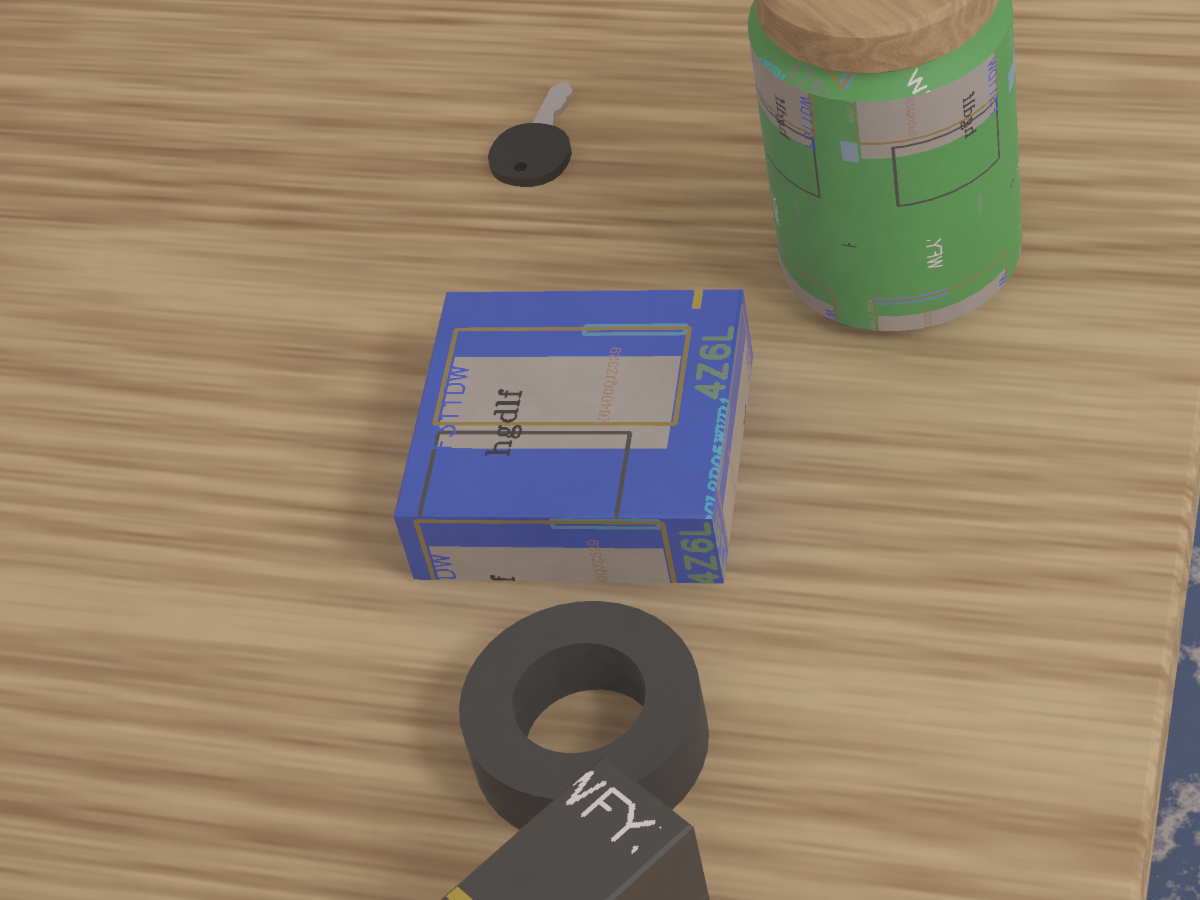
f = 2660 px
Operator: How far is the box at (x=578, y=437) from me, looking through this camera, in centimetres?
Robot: Looks like 67.3 centimeters.
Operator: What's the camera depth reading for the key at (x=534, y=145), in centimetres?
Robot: Looks like 78.5 centimeters.
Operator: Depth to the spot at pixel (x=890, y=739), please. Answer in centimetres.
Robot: Looks like 63.1 centimeters.
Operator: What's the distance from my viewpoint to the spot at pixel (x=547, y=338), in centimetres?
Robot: It's roughly 69.8 centimeters from the lens.
